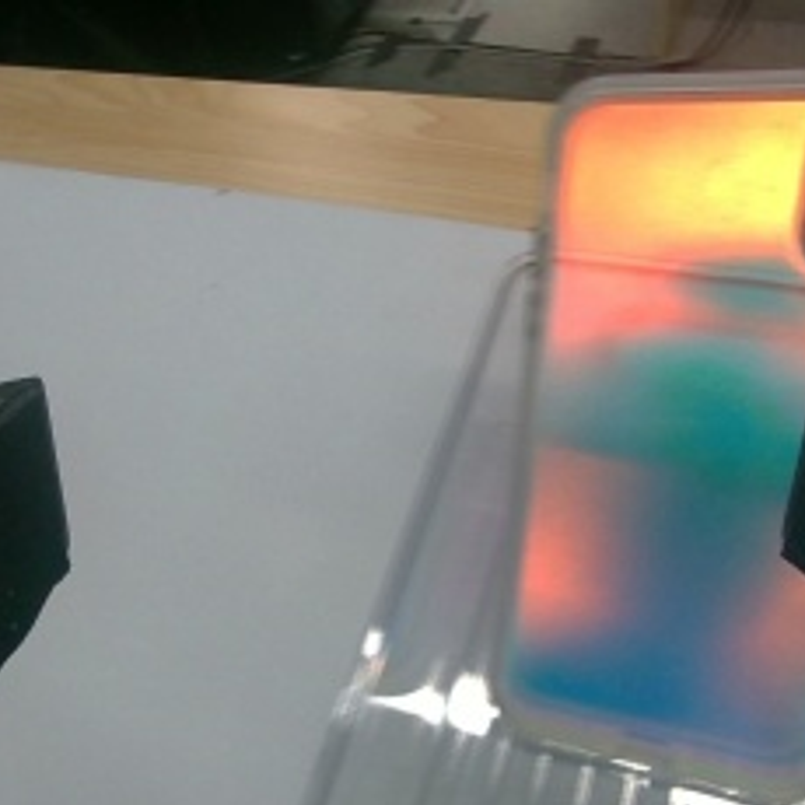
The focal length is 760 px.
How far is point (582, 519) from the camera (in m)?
0.17
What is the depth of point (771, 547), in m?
0.16
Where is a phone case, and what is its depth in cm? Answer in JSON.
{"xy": [673, 670], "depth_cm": 17.1}
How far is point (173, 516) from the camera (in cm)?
24.3
